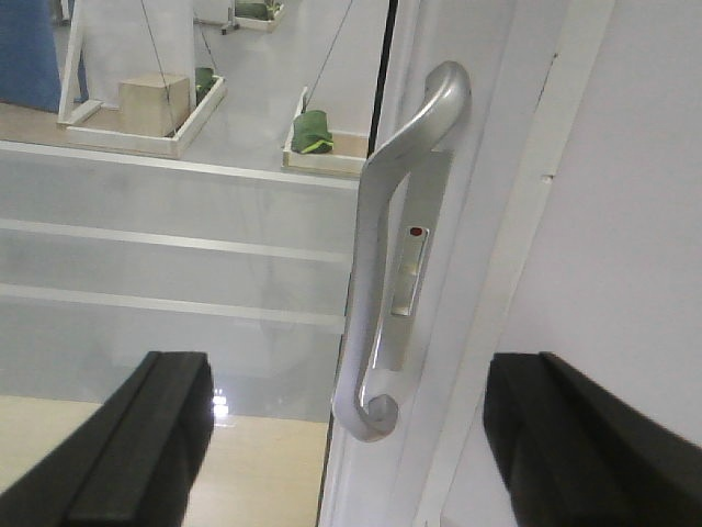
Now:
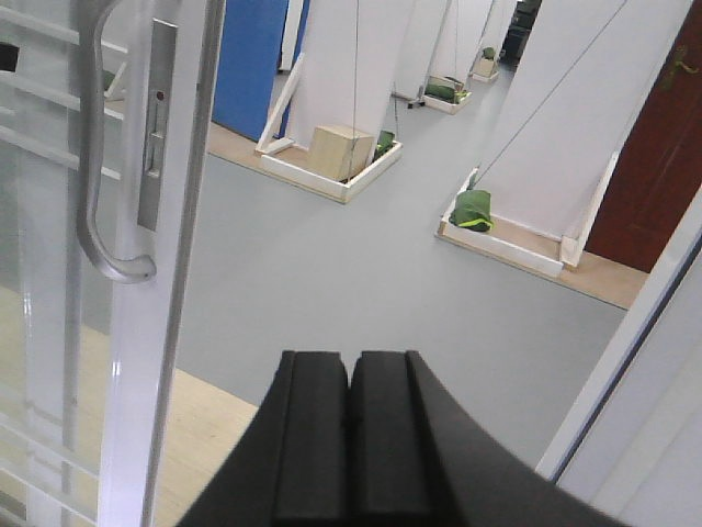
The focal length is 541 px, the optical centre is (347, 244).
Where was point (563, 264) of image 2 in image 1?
hidden
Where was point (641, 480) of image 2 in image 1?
[471, 408]
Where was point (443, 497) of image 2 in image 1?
on the gripper
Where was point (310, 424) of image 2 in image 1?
on the gripper
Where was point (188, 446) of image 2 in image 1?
hidden
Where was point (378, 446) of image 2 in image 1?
on the gripper
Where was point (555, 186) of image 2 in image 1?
hidden
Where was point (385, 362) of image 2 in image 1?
on the gripper
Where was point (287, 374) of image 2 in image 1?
on the gripper
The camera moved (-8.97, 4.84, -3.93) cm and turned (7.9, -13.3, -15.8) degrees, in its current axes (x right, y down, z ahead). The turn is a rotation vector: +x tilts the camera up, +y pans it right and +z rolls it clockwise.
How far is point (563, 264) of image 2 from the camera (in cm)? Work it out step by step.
Match in image 1: hidden, so can't triangulate
Depth: about 270.6 cm
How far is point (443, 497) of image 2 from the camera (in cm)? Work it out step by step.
Match in image 1: it moves with the camera, so can't triangulate
Depth: about 7.0 cm
